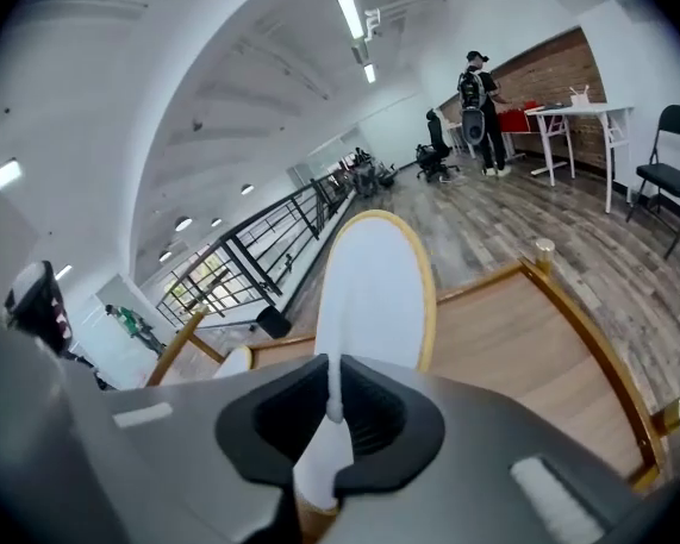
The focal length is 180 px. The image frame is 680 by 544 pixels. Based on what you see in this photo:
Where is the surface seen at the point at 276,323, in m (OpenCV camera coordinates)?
(-0.554, 0.454, 1.502)

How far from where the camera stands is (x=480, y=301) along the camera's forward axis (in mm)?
204

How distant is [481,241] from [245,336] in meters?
2.556

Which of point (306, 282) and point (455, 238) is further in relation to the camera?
point (306, 282)

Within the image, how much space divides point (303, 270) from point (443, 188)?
2.433 m

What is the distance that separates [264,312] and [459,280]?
1.609 metres

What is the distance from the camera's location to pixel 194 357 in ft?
7.244

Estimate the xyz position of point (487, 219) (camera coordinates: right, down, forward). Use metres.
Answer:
(1.339, -0.463, 1.323)

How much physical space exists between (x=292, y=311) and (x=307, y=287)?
14.49 inches

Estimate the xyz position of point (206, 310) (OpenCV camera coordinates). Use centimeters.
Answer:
(-35.2, 10.4, 40.5)

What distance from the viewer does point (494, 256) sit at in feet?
3.311

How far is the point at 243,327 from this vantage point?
210.7cm

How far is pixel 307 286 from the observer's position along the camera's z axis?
213.6 cm

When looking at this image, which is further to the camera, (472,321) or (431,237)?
(431,237)

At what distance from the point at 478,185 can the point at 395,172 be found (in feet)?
8.758

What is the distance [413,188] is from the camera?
10.152 feet

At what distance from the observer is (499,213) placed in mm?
1280

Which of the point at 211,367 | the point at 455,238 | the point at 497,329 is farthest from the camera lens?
the point at 211,367

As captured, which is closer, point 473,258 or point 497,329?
point 497,329

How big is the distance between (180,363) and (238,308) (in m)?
1.714

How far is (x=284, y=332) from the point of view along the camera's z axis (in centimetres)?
154.5

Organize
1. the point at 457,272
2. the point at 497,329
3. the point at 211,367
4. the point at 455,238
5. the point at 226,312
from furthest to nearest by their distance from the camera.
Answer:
the point at 226,312 → the point at 211,367 → the point at 455,238 → the point at 457,272 → the point at 497,329

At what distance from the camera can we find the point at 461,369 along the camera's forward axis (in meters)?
0.161
